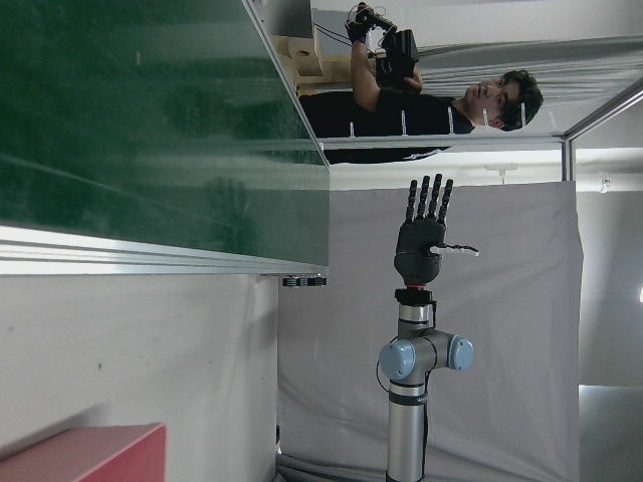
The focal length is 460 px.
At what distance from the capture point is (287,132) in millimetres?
675

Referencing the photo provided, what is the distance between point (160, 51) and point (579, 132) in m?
1.346

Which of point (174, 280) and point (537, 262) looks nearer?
point (174, 280)

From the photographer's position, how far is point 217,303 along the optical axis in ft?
3.159

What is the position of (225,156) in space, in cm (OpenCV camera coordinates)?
(-8.4, -7.3, 40.1)

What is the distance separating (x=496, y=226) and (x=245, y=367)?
0.865 m

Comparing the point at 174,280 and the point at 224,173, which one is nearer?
the point at 224,173

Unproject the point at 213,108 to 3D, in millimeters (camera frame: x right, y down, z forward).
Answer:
(-88, -106, 371)

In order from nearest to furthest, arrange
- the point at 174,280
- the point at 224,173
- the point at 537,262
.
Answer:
the point at 224,173
the point at 174,280
the point at 537,262

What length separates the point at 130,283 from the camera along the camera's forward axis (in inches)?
24.90

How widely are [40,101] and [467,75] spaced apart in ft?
8.466

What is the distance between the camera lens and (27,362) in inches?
17.63

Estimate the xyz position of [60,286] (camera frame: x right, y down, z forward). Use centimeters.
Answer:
(-28.1, 4.9, 49.7)

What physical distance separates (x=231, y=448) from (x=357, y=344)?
555 millimetres

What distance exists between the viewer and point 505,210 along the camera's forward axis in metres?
1.440

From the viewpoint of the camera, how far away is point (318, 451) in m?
1.513

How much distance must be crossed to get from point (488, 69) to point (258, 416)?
204.6 centimetres

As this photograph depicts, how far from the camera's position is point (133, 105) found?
249 millimetres

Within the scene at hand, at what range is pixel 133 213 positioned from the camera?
25.1cm

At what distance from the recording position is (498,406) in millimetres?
1409

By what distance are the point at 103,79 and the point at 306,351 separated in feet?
4.503

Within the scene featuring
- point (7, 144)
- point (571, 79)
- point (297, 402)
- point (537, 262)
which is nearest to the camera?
point (7, 144)

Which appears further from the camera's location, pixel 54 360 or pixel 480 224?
pixel 480 224
